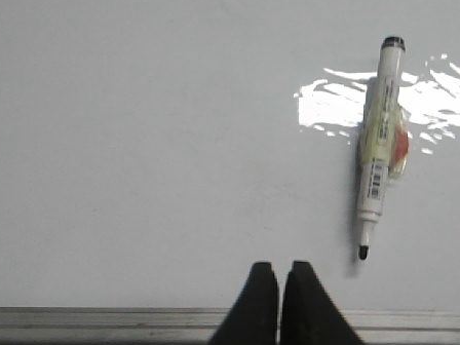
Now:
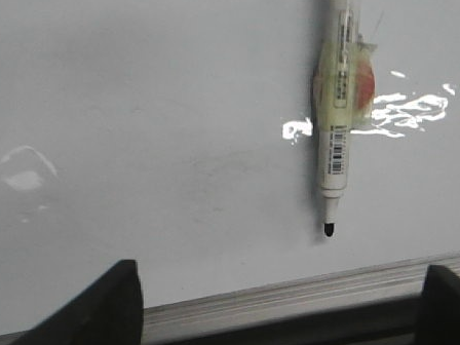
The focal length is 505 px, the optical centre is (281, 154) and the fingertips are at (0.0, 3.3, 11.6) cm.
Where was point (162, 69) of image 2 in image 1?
[244, 113]
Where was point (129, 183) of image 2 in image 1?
[202, 193]
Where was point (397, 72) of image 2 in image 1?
[426, 150]
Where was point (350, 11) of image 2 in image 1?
[393, 77]
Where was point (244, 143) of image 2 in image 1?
[298, 177]
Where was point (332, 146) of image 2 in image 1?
[373, 175]
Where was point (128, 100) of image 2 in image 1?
[215, 131]
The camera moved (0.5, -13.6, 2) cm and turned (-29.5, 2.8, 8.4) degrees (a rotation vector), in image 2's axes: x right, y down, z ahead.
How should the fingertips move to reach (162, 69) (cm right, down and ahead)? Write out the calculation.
Match in image 1: (244, 113)
Lens distortion: small
Corrected for the turn = (244, 113) rotated by (29.5, -2.8, -8.4) degrees = (180, -179)
Disparity in y = -179 - 69 = -248 px
Pixels from centre = -179 - 154 = -333 px
Depth = (focal length · move down - pixels from centre · move ahead) / disparity = (505 · (-13.6) - (-333) · 2) / (-248) = (-6868 - (-666)) / (-248) = -6202 / (-248) = 25.0 cm
Right of the camera = (x - centre x) · depth / focal length = (162 - 281) · 25.0 / 505 = -5.9 cm
Down from the camera = (y - centre y) · depth / focal length = (69 - 154) · 25.0 / 505 = -4.2 cm
Offset = (right, down, depth) - fingertips = (-5.9, -4.2, 25.0) - (0.0, 3.3, 11.6) = (-5.9, -7.5, 13.4) cm
Would the fingertips close on that exact spot? no
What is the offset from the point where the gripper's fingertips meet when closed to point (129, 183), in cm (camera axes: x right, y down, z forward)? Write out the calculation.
Match in image 1: (202, 193)
Lens distortion: small
Corrected for the turn = (202, 193) rotated by (29.5, -2.8, -8.4) degrees = (154, -67)
Disparity in y = -67 - 183 = -250 px
Pixels from centre = -67 - 154 = -221 px
Depth = (focal length · move down - pixels from centre · move ahead) / disparity = (505 · (-13.6) - (-221) · 2) / (-250) = (-6868 - (-442)) / (-250) = -6426 / (-250) = 25.7 cm
Right of the camera = (x - centre x) · depth / focal length = (129 - 281) · 25.7 / 505 = -7.7 cm
Down from the camera = (y - centre y) · depth / focal length = (183 - 154) · 25.7 / 505 = 1.5 cm
Offset = (right, down, depth) - fingertips = (-7.7, 1.5, 25.7) - (0.0, 3.3, 11.6) = (-7.7, -1.8, 14.1) cm
Would the fingertips close on that exact spot? no
